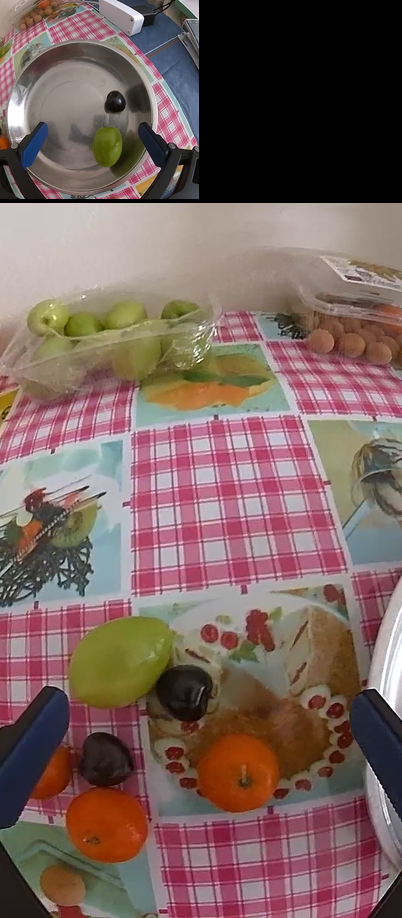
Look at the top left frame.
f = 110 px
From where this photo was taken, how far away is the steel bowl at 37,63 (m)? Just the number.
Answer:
0.169
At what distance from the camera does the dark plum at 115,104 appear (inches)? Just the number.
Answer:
5.4
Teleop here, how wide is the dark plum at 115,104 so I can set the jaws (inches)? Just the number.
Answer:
1.1
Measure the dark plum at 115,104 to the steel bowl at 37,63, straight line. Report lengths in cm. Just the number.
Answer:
14.9
